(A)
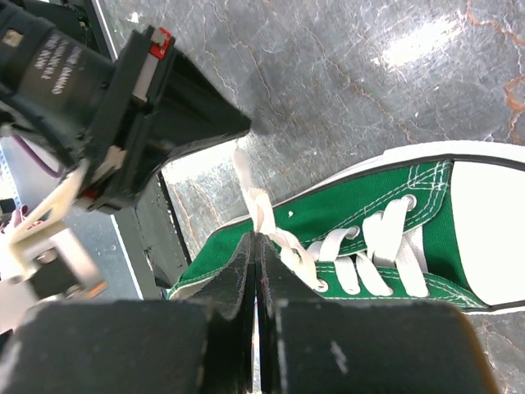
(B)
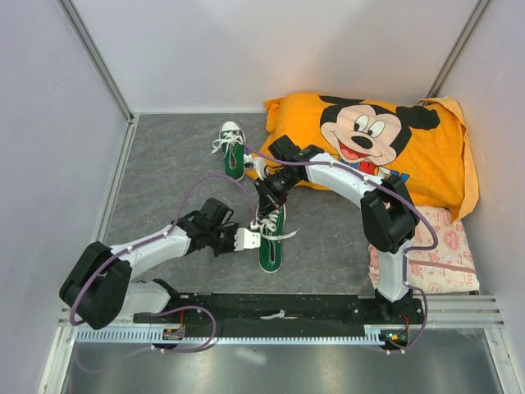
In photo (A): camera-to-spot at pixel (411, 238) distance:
159 mm
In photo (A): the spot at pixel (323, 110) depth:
220 mm
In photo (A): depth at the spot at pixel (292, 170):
245 mm
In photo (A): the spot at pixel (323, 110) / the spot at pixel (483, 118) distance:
93 mm
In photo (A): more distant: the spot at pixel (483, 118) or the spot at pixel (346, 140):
the spot at pixel (346, 140)
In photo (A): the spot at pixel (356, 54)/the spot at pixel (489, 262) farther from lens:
the spot at pixel (356, 54)
